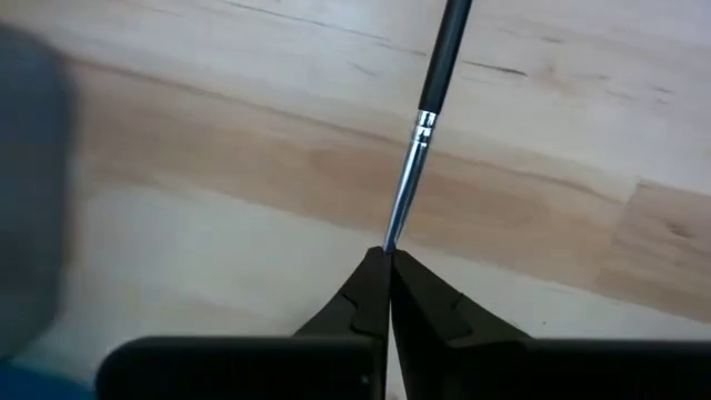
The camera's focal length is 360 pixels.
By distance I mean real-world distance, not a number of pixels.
### Next, the distance between pixel (191, 111) and pixel (517, 185).
about 11.7 cm

### How much distance separates the camera from pixel (351, 321)?
about 6.3 cm

### how far away is pixel (356, 295) from the camera in this shot
about 7.4 cm

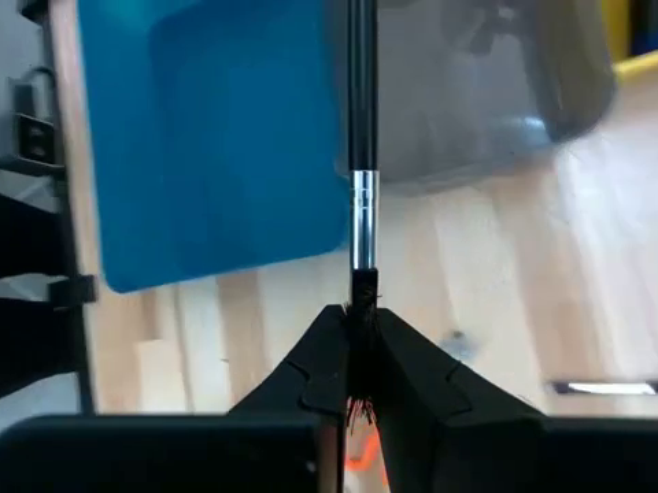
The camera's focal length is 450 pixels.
### Next, the distance between the dark-handled paintbrush seen at (358, 152) and pixel (96, 112).
about 32.2 cm

### How much distance separates the camera from the dark-handled paintbrush seen at (358, 152)?
about 9.1 cm

### how far away is pixel (262, 86) from the camera in this shot
about 35.6 cm

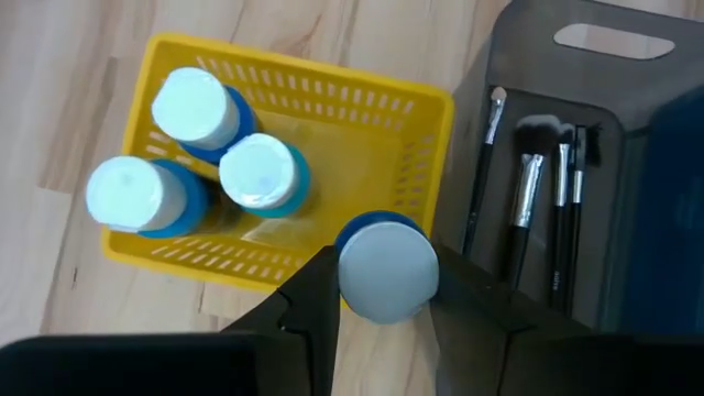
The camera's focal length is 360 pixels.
### Next, the distance between the blue bottle seen at (385, 264) and pixel (246, 248).
about 14.4 cm

### How much distance separates the camera from the blue bottle seen at (385, 264)?
about 9.3 cm

### how far away is the yellow tray seen at (424, 121) from the camera in this shot
about 19.7 cm

